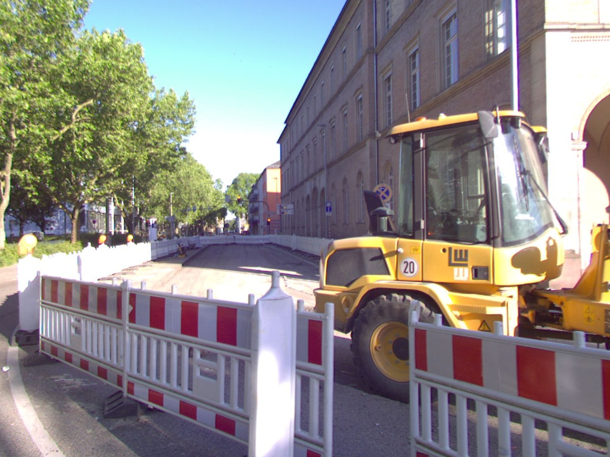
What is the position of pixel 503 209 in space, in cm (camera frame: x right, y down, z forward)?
(178, -16, 458)

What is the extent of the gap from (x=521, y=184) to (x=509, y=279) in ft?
2.71

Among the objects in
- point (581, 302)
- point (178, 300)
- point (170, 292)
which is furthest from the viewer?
point (170, 292)

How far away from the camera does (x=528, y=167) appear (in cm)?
450

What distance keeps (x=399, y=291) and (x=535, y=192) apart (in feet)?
5.05

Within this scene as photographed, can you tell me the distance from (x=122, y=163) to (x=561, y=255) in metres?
34.4

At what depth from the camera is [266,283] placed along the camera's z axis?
15952 millimetres

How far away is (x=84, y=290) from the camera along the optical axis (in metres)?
11.9

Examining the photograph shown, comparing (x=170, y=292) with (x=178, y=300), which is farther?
(x=170, y=292)

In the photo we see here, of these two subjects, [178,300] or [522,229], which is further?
[178,300]

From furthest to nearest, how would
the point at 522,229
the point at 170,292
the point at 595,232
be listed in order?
the point at 170,292
the point at 595,232
the point at 522,229

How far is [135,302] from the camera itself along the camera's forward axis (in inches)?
412

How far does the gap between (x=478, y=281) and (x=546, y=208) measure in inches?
35.5

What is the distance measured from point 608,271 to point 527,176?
0.97m

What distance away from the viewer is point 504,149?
4.49 m

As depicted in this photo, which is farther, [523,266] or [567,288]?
[567,288]

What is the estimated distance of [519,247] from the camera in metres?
4.39

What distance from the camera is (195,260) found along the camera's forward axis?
3059cm

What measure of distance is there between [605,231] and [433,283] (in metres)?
1.44

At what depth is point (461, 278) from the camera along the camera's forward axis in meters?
4.57

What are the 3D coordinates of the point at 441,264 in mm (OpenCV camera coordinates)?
(1265, 329, 4664)

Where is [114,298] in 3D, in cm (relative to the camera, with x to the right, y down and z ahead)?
(-479, 171, 1134)

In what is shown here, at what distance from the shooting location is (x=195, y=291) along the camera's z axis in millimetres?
13663
